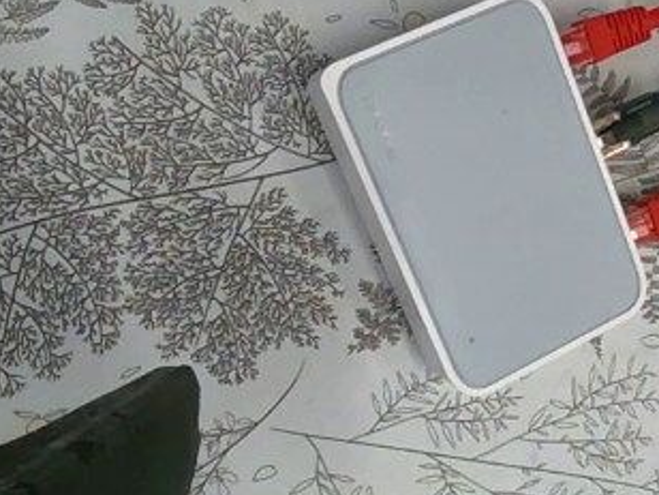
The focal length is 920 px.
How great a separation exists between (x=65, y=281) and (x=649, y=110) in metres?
0.177

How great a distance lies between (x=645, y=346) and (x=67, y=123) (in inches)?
7.49

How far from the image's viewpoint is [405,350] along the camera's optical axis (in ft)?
0.929

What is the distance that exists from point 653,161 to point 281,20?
0.127 meters

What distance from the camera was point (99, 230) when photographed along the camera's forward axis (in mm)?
267

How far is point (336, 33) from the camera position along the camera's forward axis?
0.901ft

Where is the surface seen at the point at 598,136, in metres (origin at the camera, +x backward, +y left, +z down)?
(-0.277, -0.083, -0.035)

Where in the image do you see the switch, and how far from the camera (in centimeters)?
[493,198], 26.0 centimeters

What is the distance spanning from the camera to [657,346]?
0.297 meters

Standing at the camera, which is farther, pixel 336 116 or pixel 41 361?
pixel 41 361

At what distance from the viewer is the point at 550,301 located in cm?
26.7

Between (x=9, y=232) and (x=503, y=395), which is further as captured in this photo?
(x=503, y=395)

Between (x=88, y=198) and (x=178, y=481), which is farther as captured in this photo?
(x=88, y=198)

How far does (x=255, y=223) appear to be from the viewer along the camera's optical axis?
273mm

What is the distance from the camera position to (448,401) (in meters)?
0.286

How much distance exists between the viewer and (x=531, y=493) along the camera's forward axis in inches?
11.48

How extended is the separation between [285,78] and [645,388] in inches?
6.06

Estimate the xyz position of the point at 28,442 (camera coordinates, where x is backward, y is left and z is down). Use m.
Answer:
(-0.114, 0.035, 0.023)
